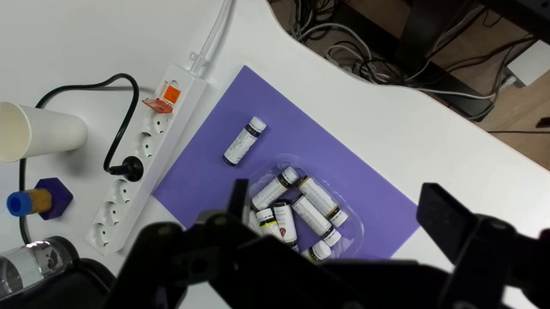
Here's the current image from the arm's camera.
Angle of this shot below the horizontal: 74 deg
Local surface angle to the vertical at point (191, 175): 89 deg
